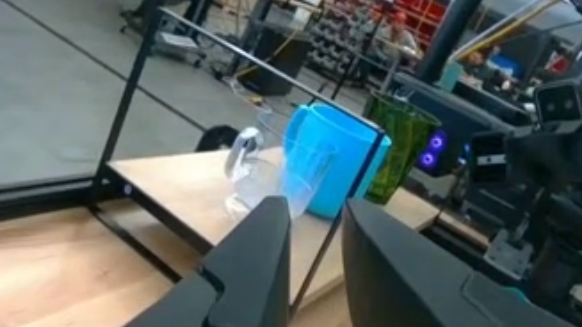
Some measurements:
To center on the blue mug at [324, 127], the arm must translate right.
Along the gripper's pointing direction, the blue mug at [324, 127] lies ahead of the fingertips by 0.418 metres.
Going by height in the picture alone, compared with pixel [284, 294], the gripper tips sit higher.
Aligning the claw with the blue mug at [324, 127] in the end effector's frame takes 0.045 metres right and 0.137 metres down.
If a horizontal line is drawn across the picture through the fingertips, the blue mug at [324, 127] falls above it.
